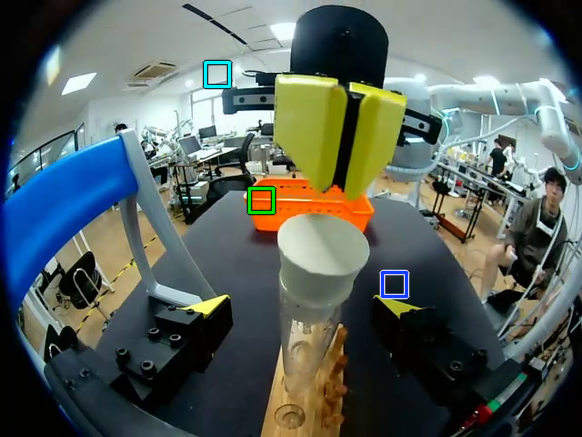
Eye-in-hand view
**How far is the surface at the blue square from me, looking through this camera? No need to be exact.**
The surface at the blue square appears at a camera distance of 31 centimetres.

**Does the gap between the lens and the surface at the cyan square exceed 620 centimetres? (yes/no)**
no

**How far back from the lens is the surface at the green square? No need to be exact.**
The range from the camera to the surface at the green square is 40 centimetres.

